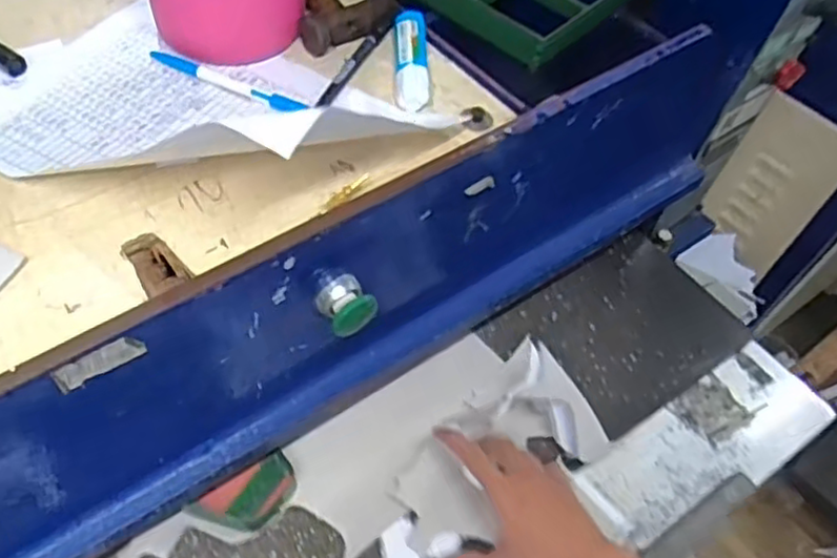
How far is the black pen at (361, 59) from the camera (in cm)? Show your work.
Opposite edges: (395, 11), (318, 107)
Real size across the line of sight ≈ 9.3 cm
Apparent size = √((395 − 318)² + (107 − 11)²) = 123 px
Focal length ≈ 720 px
Depth = focal length × real size / apparent size = 720 × 9.3 / 123 = 54.4 cm
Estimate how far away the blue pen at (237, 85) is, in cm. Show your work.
Opposite edges: (149, 54), (301, 110)
Real size across the line of sight ≈ 11.9 cm
Apparent size = √((301 − 149)² + (110 − 54)²) = 162 px
Depth = focal length × real size / apparent size = 720 × 11.9 / 162 = 52.9 cm
